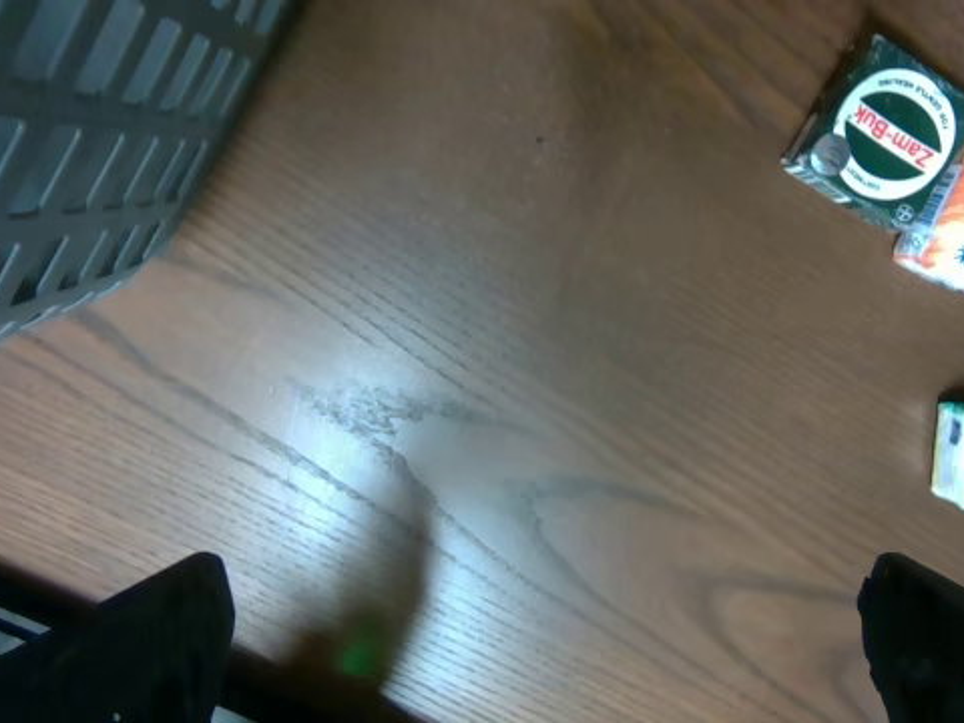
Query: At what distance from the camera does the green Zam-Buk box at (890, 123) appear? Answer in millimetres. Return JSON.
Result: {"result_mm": 287}
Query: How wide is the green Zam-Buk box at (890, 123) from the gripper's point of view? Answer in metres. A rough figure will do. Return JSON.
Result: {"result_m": 0.07}
